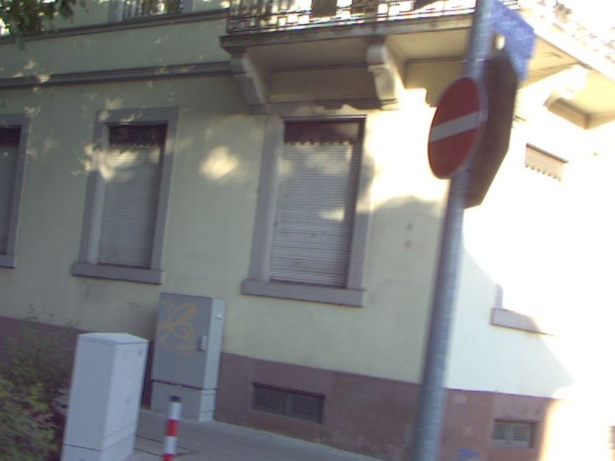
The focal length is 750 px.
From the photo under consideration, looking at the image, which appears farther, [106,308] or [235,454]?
[106,308]

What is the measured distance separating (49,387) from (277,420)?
3264mm

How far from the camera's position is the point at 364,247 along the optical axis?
854cm

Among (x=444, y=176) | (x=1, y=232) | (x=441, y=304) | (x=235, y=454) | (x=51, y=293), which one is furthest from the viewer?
(x=1, y=232)

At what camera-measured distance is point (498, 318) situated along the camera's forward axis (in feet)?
28.5

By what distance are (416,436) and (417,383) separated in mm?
541

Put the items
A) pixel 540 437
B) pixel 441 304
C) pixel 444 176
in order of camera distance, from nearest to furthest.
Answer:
pixel 444 176 → pixel 441 304 → pixel 540 437

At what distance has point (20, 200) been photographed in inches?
424

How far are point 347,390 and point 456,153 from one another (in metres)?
4.34

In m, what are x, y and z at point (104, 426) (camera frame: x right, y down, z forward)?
(-1.56, 1.45, 5.50)

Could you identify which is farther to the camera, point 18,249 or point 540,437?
point 18,249

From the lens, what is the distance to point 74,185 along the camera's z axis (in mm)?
10407

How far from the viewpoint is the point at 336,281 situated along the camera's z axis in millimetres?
8828

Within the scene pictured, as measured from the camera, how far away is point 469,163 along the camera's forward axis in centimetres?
442

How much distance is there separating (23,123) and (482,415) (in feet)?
24.8

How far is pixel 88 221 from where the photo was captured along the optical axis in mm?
10193

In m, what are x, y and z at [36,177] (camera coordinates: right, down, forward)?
(-3.98, -0.77, 10.71)

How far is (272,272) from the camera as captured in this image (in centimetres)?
916

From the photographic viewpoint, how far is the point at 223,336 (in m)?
9.08

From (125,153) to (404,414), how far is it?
5.15 metres

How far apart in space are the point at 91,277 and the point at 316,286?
327 cm

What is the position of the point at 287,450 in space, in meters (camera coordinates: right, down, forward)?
(-0.21, 2.27, 7.92)

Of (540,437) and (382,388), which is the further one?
(540,437)
